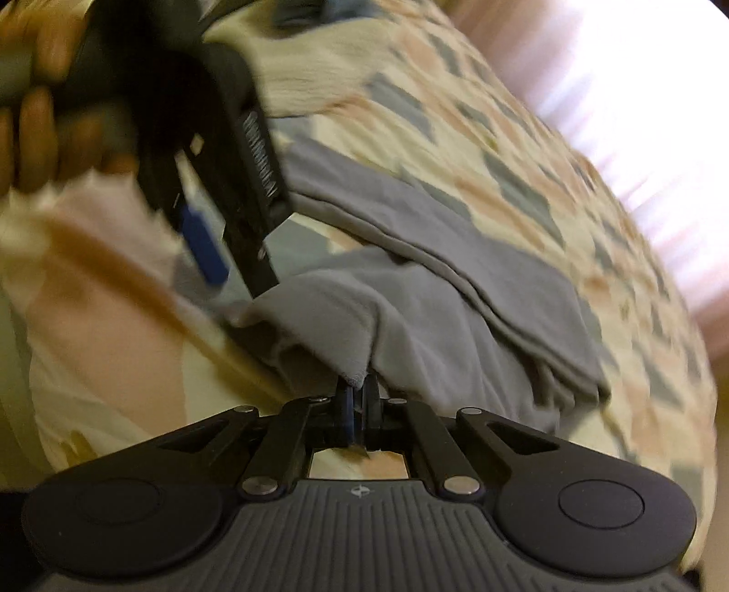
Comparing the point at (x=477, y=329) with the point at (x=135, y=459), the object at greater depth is the point at (x=477, y=329).
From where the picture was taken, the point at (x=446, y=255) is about 32.6 cm away.
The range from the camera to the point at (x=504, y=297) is 33.8 cm.
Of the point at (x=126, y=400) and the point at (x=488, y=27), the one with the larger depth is the point at (x=488, y=27).
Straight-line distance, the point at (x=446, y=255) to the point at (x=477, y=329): 7.9 cm.
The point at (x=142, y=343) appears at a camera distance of 17.9 cm.
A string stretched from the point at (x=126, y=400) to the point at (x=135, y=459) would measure 13.4 cm.
